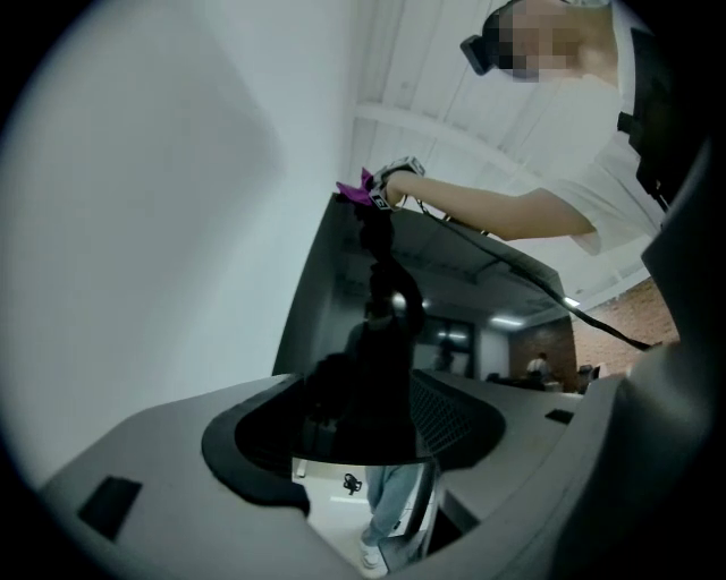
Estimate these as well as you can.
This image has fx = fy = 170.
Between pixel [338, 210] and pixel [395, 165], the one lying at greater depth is pixel [338, 210].
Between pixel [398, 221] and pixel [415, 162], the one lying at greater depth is pixel [398, 221].
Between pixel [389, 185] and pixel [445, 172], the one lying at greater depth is pixel [445, 172].
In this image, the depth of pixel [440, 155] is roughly 131 centimetres.
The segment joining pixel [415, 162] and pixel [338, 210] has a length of 27 centimetres.
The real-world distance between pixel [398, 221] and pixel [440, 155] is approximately 145 centimetres.
